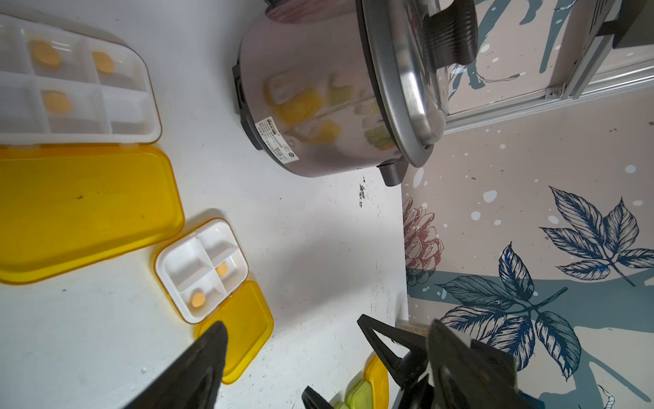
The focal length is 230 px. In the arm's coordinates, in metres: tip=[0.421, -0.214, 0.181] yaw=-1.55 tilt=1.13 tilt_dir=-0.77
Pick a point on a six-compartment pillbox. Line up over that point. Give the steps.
Six-compartment pillbox: pixel (71, 81)
Going straight down, the gripper lands at: (157, 294)
Offset right in the image ~ -0.072 m
Offset up in the image ~ 0.125 m
Image right, in the arm's axes = (cos(yaw), sin(yaw)) = (cos(-1.55), sin(-1.55)) = (0.021, -1.000)
Image up, in the arm's axes = (-sin(yaw), cos(yaw)) = (1.000, 0.021)
Move = offset right * image right + offset up * image up = -0.072 * (0.021, -1.000) + 0.125 * (1.000, 0.021) = (0.123, 0.075) m
Goal = tip + move = (0.421, -0.214) + (0.123, 0.075) = (0.544, -0.139) m
Length of the move = sqrt(0.123**2 + 0.075**2) = 0.144 m
Already lined up (within 0.02 m)? 0.144 >= 0.02, so no
